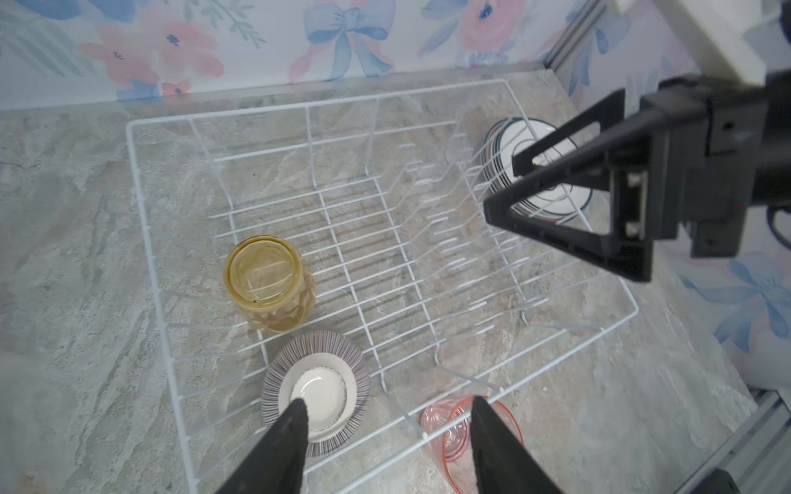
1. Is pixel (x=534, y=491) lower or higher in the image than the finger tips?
lower
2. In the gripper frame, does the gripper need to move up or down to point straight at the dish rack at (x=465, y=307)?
down
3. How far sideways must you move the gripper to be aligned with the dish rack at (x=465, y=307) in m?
right by 0.112 meters
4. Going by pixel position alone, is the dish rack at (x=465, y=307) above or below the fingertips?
above
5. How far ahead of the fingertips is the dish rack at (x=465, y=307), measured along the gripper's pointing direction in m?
around 0.256 meters
